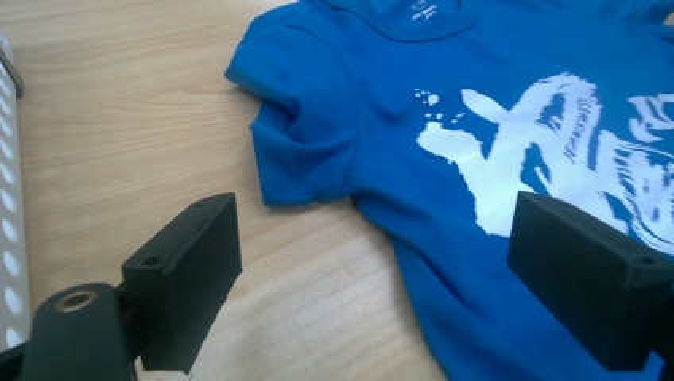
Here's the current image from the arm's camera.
camera distance difference pixel column 175, row 108 vs pixel column 428, row 248 (inches) = 1.5
depth at pixel column 293, row 330 (inches) = 5.1
depth to pixel column 482, row 289 (inches) = 5.6
Euclidean pixel column 293, row 330–pixel column 482, row 289 (inches) = 3.1
depth of pixel column 323, row 353 (inches) = 5.0
